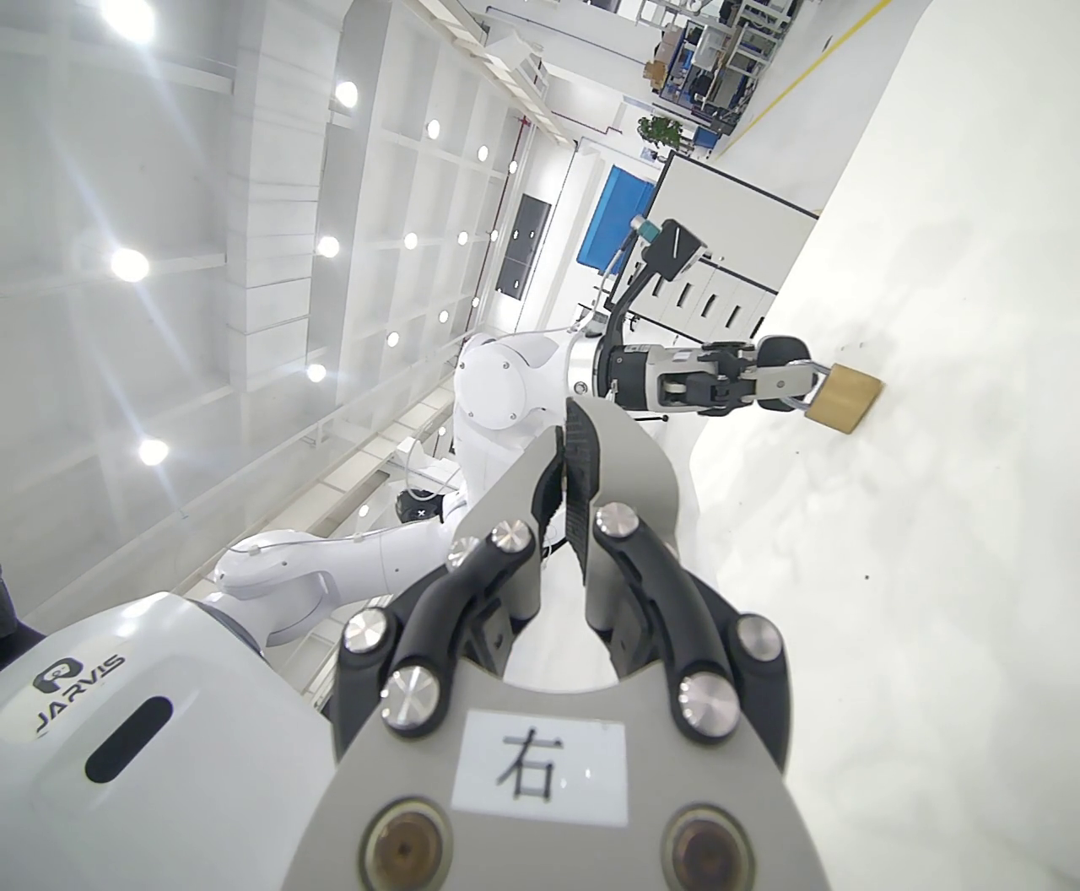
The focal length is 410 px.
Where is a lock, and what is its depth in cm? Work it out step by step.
Pixel: (844, 396)
Endpoints: (818, 423), (841, 365)
Apparent span = √((841 − 818)² + (423 − 365)²) = 62 px
Real span ≈ 4.4 cm
Distance = focal length × real span ÷ apparent span = 410 × 4.4 ÷ 62 = 29.1 cm
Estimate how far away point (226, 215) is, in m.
2.977
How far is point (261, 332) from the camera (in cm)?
364.4
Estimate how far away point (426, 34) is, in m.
3.821
